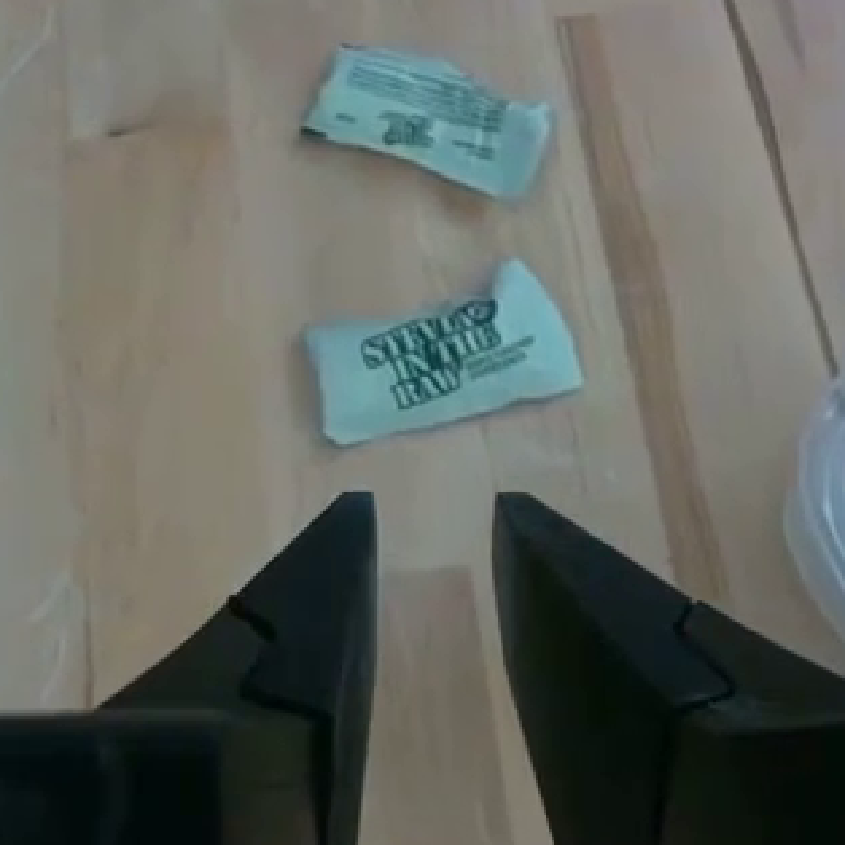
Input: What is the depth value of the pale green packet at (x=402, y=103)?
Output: 221 millimeters
